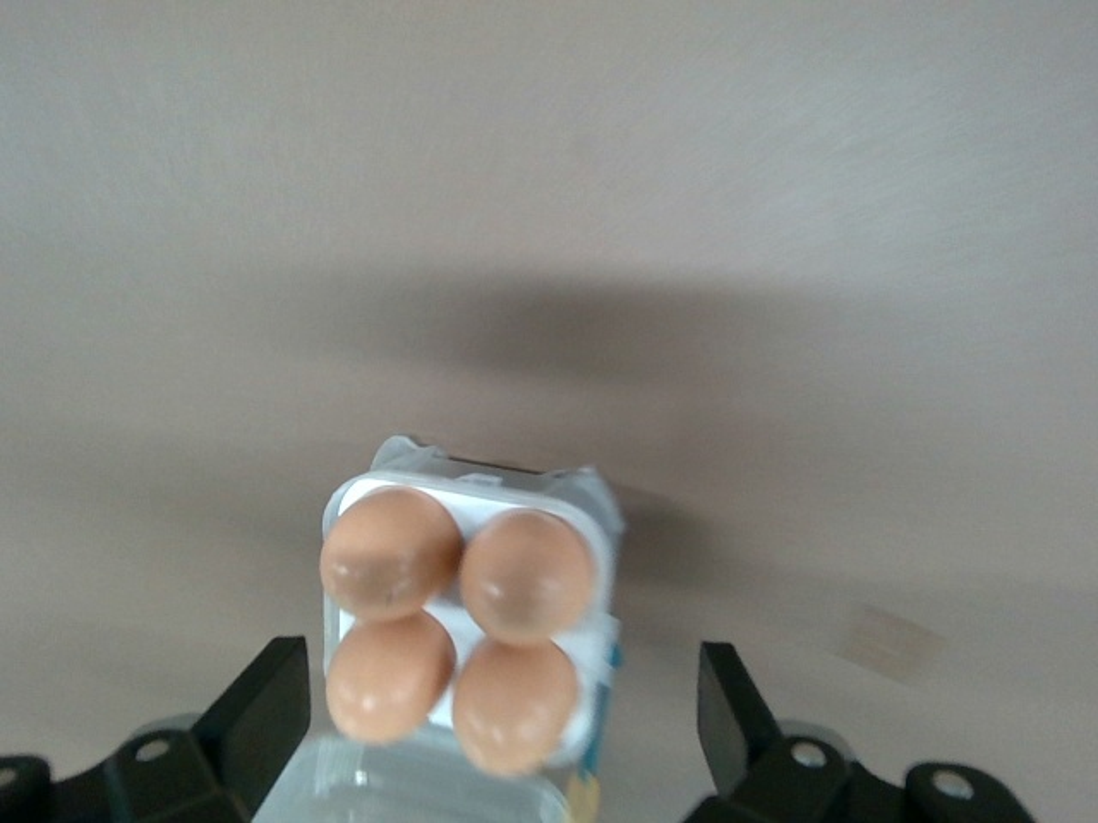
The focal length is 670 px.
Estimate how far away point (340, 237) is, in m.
0.240
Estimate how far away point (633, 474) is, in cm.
23.6
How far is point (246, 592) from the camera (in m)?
0.288
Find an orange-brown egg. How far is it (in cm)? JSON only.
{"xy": [517, 693], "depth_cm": 20.6}
